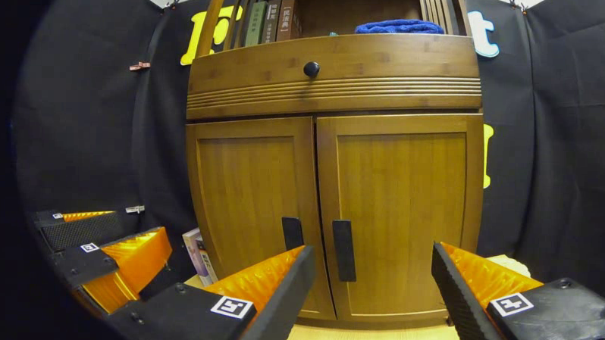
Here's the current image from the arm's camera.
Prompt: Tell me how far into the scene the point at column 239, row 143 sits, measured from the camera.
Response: 453 mm.

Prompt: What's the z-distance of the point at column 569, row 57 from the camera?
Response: 419 mm.

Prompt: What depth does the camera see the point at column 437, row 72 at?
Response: 325 mm.

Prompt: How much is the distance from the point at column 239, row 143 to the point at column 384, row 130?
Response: 267 mm.

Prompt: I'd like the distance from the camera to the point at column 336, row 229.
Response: 415 mm.

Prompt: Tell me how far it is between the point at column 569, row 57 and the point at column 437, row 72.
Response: 903 mm.

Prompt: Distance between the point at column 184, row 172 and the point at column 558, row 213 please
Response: 1653 mm.

